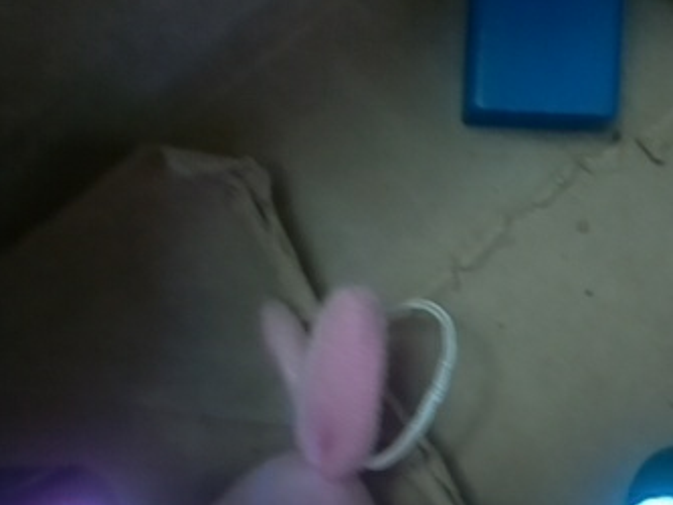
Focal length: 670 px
Give me the range from the camera to the spot at [73, 37]. About 13.0cm
Give me the range from the camera to the spot at [461, 239]. About 15.0cm
Give me the range from the camera to the spot at [560, 318]. About 14.6cm
